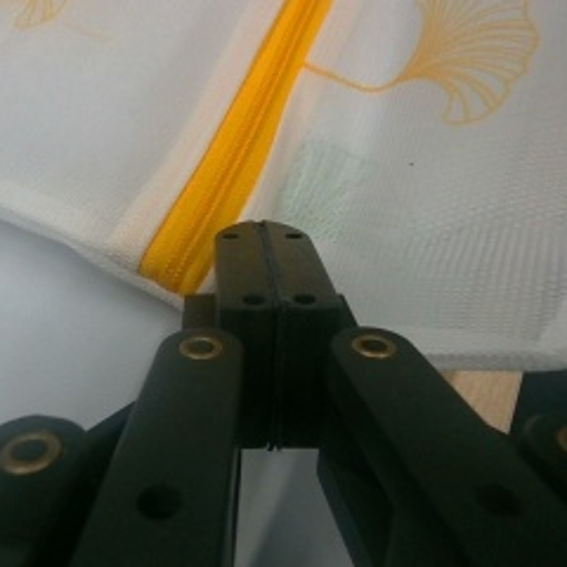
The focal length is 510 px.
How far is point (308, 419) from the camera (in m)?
0.08
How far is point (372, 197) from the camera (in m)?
0.12
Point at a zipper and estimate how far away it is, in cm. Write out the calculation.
Pixel: (232, 152)
Edge pixels: (218, 128), (267, 155)
Size in pixels = √((267 − 218)² + (155 − 128)²) = 56 px
Actual size ≈ 1.4 cm
Distance = focal length × actual size ÷ size in pixels = 510 × 1.4 ÷ 56 = 12.8 cm
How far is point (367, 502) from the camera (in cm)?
6.6
